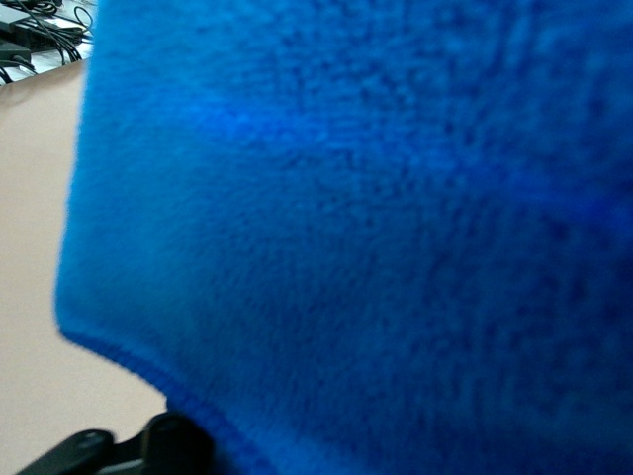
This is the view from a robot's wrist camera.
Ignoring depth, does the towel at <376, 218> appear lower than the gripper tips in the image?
No.
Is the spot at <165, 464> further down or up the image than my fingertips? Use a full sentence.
The spot at <165, 464> is further down in the image.
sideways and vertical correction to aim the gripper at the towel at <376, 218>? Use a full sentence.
Along its own axes, the gripper should go toward the towel at <376, 218> by 0.024 metres to the right and 0.074 metres up.
